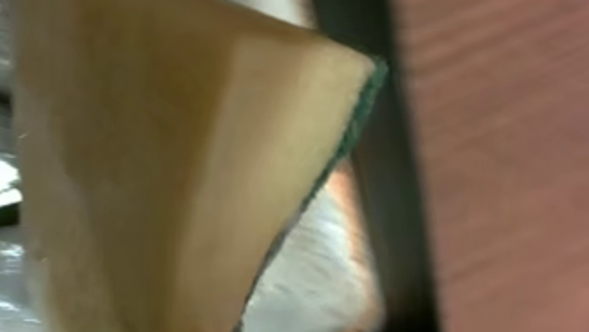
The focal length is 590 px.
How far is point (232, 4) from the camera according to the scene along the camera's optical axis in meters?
0.094

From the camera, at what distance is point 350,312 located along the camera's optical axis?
0.211 metres

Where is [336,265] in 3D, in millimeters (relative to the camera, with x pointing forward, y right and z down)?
(195, 13, 32)

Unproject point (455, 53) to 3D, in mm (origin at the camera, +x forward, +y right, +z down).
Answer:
(177, 44, -31)

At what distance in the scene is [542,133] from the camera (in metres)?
0.211

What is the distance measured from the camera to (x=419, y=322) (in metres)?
0.236

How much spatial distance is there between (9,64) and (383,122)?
0.339 ft

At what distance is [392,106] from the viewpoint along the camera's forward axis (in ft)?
0.577

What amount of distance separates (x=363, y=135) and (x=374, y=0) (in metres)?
0.037

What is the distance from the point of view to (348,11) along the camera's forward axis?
0.150 m

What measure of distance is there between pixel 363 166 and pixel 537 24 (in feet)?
0.205

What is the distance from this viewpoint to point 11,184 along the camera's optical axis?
130mm

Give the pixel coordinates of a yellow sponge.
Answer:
[183,182]

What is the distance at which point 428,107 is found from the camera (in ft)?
0.603

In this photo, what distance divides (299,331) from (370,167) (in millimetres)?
65
